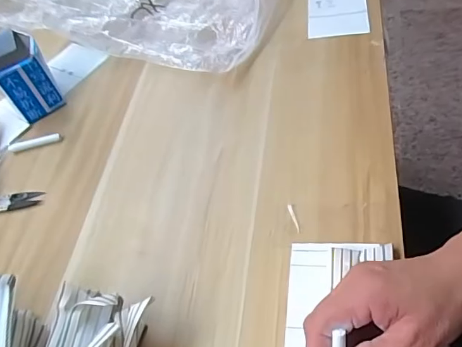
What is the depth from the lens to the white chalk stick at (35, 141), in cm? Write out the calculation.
Edges: (6, 149), (63, 136)
True size across the line of sight: about 6.6 cm
Size in pixels = sqrt((63 - 6)^2 + (149 - 136)^2) = 58 px
Focal length: about 450 px
Depth = focal length * true size / size in pixels = 450 * 6.6 / 58 = 51.2 cm
